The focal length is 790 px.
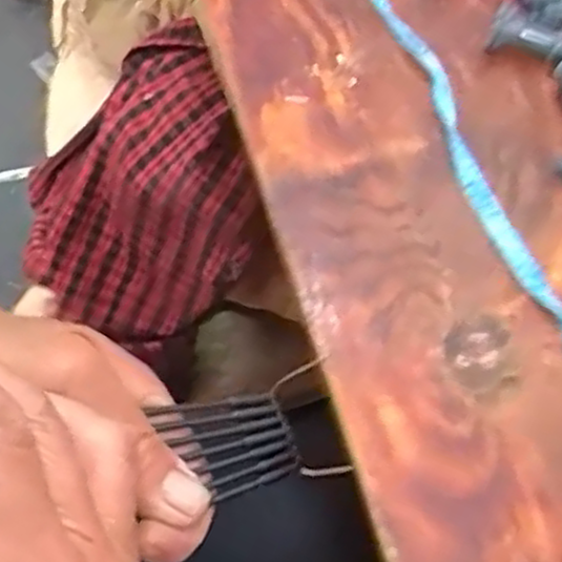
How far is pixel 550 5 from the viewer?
36.7 centimetres

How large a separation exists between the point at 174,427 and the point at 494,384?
11.7 centimetres

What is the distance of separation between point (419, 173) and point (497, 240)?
1.70 inches

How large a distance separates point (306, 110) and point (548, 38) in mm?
117

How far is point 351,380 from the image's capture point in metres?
0.294

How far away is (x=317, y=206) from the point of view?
1.071ft

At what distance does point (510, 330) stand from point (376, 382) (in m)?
0.057

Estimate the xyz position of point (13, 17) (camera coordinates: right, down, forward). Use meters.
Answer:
(-0.533, -0.524, 1.534)

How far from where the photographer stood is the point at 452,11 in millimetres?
392

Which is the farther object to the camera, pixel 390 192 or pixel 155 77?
pixel 155 77

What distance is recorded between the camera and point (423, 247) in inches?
12.67

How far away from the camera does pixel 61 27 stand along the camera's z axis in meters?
1.251

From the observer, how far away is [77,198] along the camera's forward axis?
71.2 centimetres

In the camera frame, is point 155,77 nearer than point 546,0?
No

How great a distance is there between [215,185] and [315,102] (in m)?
0.281

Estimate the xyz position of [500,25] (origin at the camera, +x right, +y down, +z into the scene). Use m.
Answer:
(0.102, -0.119, 0.364)

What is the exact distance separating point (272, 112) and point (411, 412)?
0.147 metres

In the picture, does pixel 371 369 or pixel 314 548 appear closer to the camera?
pixel 371 369

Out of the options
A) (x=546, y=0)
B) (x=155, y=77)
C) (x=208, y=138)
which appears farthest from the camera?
(x=155, y=77)

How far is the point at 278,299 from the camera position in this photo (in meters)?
0.736

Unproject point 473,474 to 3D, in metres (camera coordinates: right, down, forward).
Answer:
(0.066, 0.066, 0.282)

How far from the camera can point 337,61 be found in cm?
36.5

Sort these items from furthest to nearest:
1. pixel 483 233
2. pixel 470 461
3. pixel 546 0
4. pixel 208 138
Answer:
pixel 208 138
pixel 546 0
pixel 483 233
pixel 470 461
